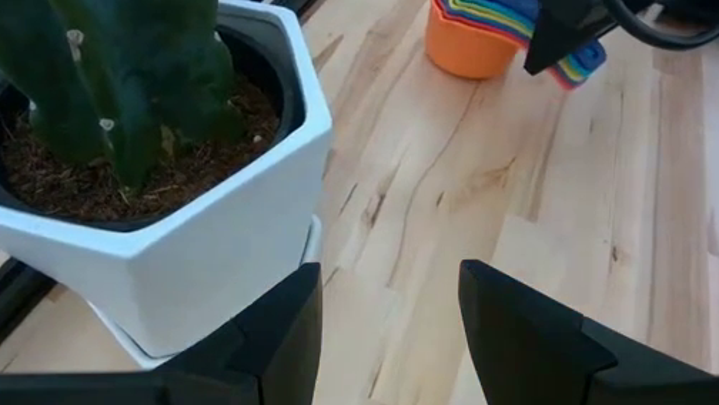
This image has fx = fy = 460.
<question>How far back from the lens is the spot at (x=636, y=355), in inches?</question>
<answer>2.5 in</answer>
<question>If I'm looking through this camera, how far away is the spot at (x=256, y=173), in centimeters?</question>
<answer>14.4 cm</answer>
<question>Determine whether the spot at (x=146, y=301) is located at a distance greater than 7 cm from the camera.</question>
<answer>Yes</answer>
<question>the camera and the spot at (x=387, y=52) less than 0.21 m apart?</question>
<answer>No</answer>
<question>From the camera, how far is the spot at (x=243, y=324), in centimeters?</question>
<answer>7.3 cm</answer>
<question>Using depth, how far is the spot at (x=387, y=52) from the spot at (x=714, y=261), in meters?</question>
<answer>0.297 m</answer>
